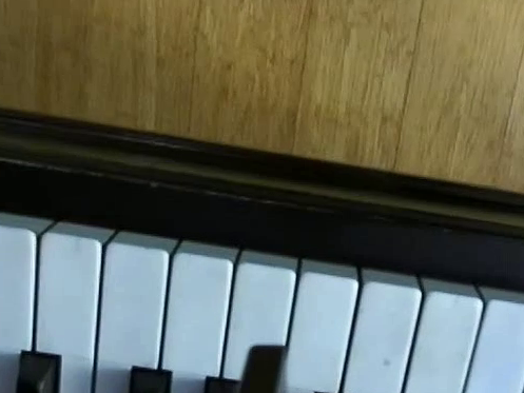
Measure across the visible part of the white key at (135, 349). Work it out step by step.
True size ≈ 2.4 cm
Edge pixels: (97, 344), (160, 353)
Size in the image = √((160 - 97)² + (353 - 344)²) = 64 px
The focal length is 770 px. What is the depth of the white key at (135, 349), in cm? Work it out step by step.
Distance = focal length · true size / size in the image = 770 · 2.4 / 64 = 28.9 cm
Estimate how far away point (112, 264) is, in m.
0.283
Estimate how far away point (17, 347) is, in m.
0.292
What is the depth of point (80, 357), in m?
0.294
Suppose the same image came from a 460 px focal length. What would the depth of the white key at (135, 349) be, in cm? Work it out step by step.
Distance = focal length · true size / size in the image = 460 · 2.4 / 64 = 17.2 cm
